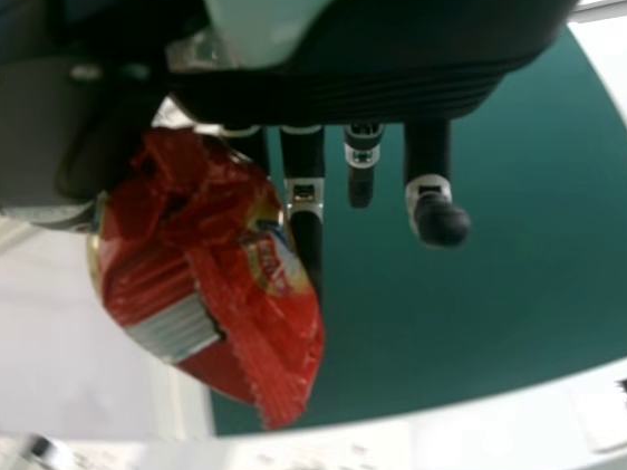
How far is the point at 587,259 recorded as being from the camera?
395 mm

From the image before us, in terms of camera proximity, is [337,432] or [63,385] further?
[63,385]

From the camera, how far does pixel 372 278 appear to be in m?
0.497

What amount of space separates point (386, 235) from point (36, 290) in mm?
655

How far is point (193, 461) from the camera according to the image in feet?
1.511

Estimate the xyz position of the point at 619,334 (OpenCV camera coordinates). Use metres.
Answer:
(0.314, 0.103, 0.357)

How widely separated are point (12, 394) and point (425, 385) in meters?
0.735

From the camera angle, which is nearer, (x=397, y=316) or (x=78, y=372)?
(x=397, y=316)

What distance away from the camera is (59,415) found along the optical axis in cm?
59.3

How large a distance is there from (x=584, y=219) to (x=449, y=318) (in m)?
0.189

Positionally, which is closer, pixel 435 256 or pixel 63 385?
pixel 435 256

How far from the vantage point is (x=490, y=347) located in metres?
0.415

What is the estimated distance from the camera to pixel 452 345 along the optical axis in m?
0.434

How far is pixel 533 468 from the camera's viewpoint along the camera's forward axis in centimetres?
29.7

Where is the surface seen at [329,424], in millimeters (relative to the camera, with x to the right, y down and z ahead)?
(18, 222, 464)

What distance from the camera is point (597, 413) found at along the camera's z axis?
1.007 feet

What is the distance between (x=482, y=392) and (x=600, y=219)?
0.230 m
